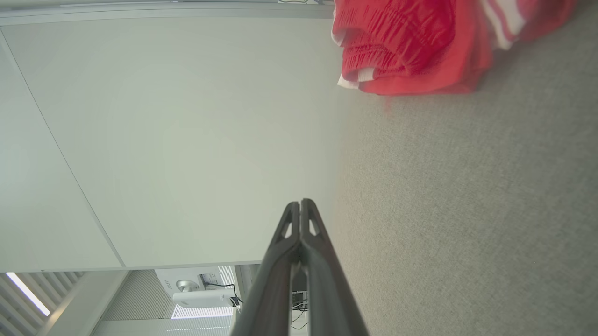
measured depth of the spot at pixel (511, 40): 10.8 cm.
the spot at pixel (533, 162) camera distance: 11.7 cm.
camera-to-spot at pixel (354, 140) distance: 35.7 cm.
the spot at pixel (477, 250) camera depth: 15.5 cm.
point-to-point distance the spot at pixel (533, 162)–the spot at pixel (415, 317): 19.3 cm.
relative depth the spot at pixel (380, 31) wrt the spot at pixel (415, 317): -9.3 cm.
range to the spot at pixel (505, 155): 13.1 cm.
